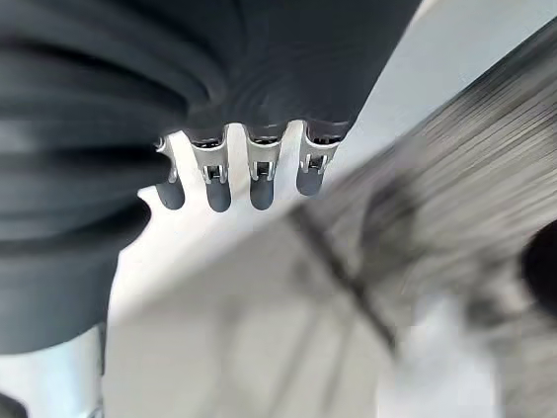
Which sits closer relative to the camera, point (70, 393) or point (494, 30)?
point (70, 393)

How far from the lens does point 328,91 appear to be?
0.269 ft

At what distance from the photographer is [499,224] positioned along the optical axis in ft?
2.364

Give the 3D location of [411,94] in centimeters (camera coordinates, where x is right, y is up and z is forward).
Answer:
(10.5, 9.1, 26.7)

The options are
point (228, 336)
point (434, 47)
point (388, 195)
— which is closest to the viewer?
point (434, 47)

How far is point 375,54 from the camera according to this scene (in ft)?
0.231

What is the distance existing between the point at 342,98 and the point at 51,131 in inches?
2.62

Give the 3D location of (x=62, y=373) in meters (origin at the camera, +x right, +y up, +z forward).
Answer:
(-0.057, -0.043, 0.076)

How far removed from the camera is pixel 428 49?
256 mm

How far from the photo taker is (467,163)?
701 millimetres

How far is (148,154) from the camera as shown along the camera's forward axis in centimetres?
6.6

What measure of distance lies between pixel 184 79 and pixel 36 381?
0.086m

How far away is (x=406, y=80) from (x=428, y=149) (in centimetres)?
53.8

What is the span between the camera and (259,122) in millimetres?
95

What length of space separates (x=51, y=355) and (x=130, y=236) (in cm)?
3.7

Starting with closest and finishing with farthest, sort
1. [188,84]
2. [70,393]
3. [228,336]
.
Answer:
[188,84] → [70,393] → [228,336]

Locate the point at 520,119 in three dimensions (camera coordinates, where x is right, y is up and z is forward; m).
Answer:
(0.438, 0.161, 0.615)

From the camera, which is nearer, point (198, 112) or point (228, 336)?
point (198, 112)

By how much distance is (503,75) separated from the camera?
0.602 m

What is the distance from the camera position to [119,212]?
67mm

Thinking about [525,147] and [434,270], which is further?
[434,270]

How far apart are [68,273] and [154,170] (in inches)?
1.14
